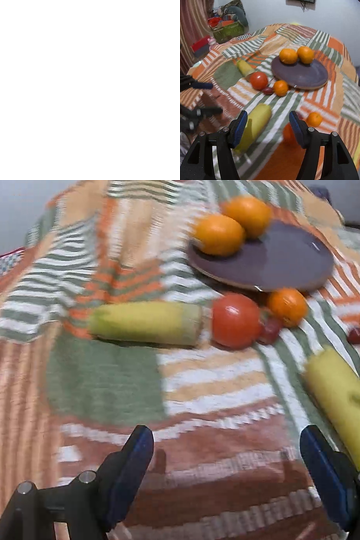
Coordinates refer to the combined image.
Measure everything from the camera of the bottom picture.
**Question:** Ranking point column 92, row 372 and point column 272, row 283 by distance from the camera, which comes out farther?
1: point column 92, row 372
2: point column 272, row 283
**Answer:** 2: point column 272, row 283

**Question:** Need depth of the striped patchwork tablecloth seen at column 102, row 379 from the camera.
1: 6.6 centimeters
2: 11.5 centimeters
3: 20.1 centimeters
4: 3.8 centimeters
**Answer:** 3: 20.1 centimeters

**Question:** closer one? point column 203, row 344 / point column 95, row 209
1: point column 203, row 344
2: point column 95, row 209
**Answer:** 1: point column 203, row 344

**Question:** Estimate depth: point column 278, row 275.
1: 16.3 centimeters
2: 25.1 centimeters
**Answer:** 2: 25.1 centimeters

